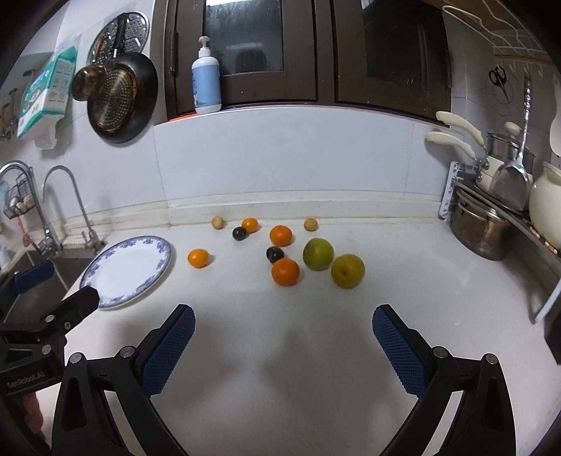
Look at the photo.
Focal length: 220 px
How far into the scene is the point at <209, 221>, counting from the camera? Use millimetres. ~482 millimetres.
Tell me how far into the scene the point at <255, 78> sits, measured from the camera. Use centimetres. ~38.2 centimetres.
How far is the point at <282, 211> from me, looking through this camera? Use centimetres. ~47.6 centimetres.
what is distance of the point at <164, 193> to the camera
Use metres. ~0.454 metres.
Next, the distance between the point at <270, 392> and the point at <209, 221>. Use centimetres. ~39.6 centimetres.
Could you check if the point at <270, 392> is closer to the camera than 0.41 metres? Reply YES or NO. YES.
